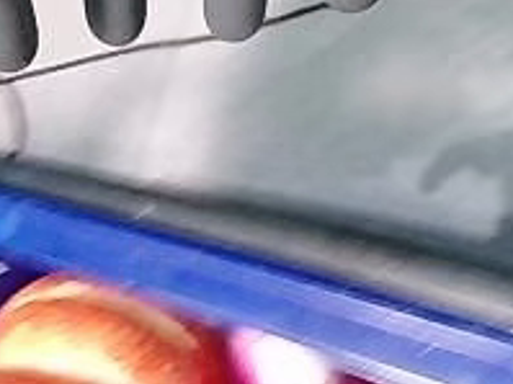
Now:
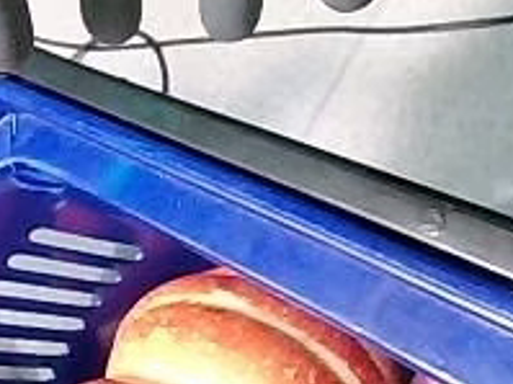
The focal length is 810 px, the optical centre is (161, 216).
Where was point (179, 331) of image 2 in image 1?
[34, 322]
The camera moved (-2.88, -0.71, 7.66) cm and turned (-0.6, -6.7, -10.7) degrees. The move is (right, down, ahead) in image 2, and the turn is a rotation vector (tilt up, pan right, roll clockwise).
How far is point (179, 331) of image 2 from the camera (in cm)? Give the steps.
In image 1: (34, 322)
Lens distortion: small
With the camera's turn undone = (34, 322) rotated by (0.6, 6.7, 10.7) degrees = (113, 296)
Disparity in x = 113 - 179 = -66 px
Pixels from centre = 113 - 161 = -48 px
Depth = (focal length · move right - pixels from centre · move ahead) / disparity = (810 · (-2.88) - (-48) · 7.66) / (-66) = (-2332.8 - (-367.68)) / (-66) = -1965.12 / (-66) = 29.8 cm
